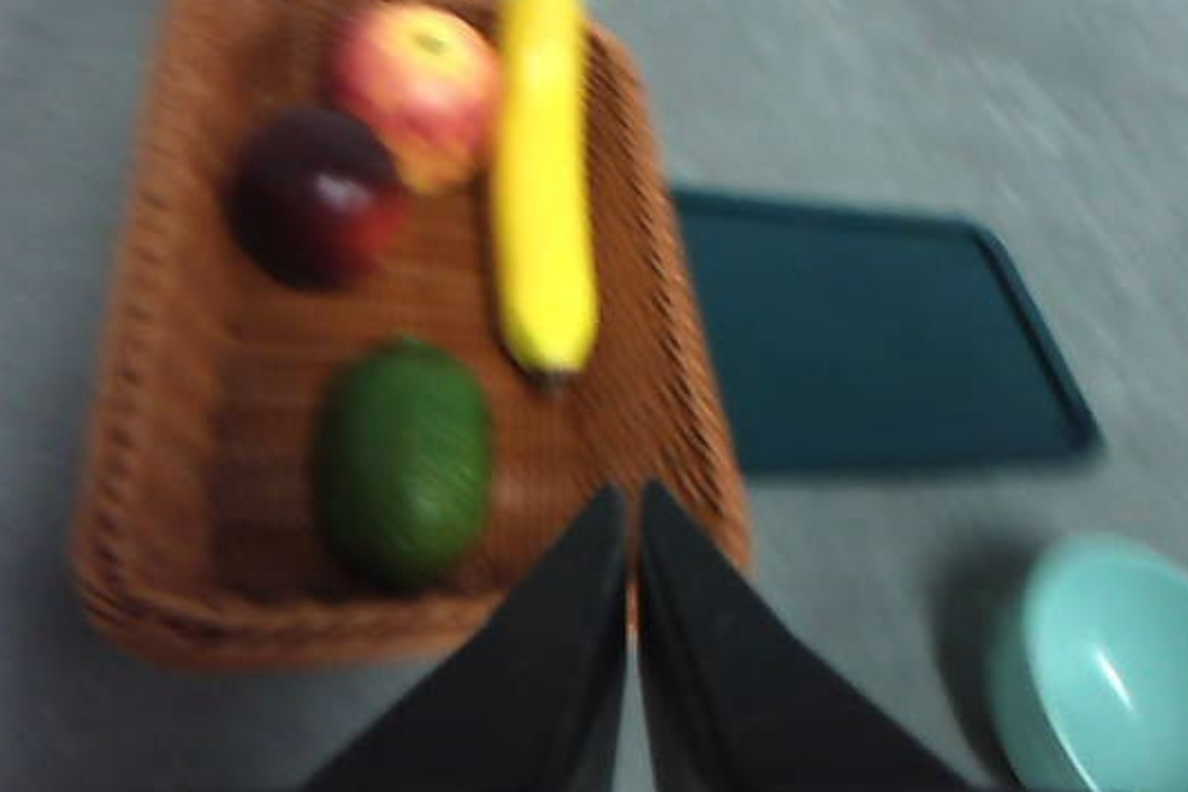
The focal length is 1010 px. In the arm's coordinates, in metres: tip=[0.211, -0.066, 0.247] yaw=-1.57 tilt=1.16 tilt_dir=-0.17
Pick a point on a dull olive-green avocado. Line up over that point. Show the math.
Dull olive-green avocado: at (406, 461)
Where the gripper would land: below the picture
Error right in the picture ≈ -0.013 m
Error up in the picture ≈ 0.107 m
Picture right, in the arm's axes = (cos(yaw), sin(yaw)) = (cos(-1.57), sin(-1.57)) = (0.001, -1.000)
Picture up, in the arm's axes = (-sin(yaw), cos(yaw)) = (1.000, 0.001)
Move = error right * picture right + error up * picture up = -0.013 * (0.001, -1.000) + 0.107 * (1.000, 0.001) = (0.107, 0.013) m
Target = tip + move = (0.211, -0.066) + (0.107, 0.013) = (0.318, -0.053) m
Distance to move = sqrt(0.107^2 + 0.013^2) = 0.108 m
Lined up already (within 0.02 m)? 0.108 >= 0.02, so no
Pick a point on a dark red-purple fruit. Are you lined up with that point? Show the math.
Dark red-purple fruit: at (314, 194)
Where the gripper would land: below the picture
Error right in the picture ≈ -0.060 m
Error up in the picture ≈ 0.200 m
Picture right, in the arm's axes = (cos(yaw), sin(yaw)) = (cos(-1.57), sin(-1.57)) = (0.001, -1.000)
Picture up, in the arm's axes = (-sin(yaw), cos(yaw)) = (1.000, 0.001)
Move = error right * picture right + error up * picture up = -0.060 * (0.001, -1.000) + 0.200 * (1.000, 0.001) = (0.200, 0.060) m
Target = tip + move = (0.211, -0.066) + (0.200, 0.060) = (0.411, -0.006) m
Distance to move = sqrt(0.200^2 + 0.060^2) = 0.209 m
Lined up (within 0.02 m)? 0.209 >= 0.02, so no
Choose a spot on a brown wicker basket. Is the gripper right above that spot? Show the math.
Brown wicker basket: at (172, 472)
Where the gripper would land: below the picture
Error right in the picture ≈ -0.077 m
Error up in the picture ≈ 0.103 m
Picture right, in the arm's axes = (cos(yaw), sin(yaw)) = (cos(-1.57), sin(-1.57)) = (0.001, -1.000)
Picture up, in the arm's axes = (-sin(yaw), cos(yaw)) = (1.000, 0.001)
Move = error right * picture right + error up * picture up = -0.077 * (0.001, -1.000) + 0.103 * (1.000, 0.001) = (0.103, 0.077) m
Target = tip + move = (0.211, -0.066) + (0.103, 0.077) = (0.314, 0.011) m
Distance to move = sqrt(0.103^2 + 0.077^2) = 0.129 m
Lined up (within 0.02 m)? 0.129 >= 0.02, so no
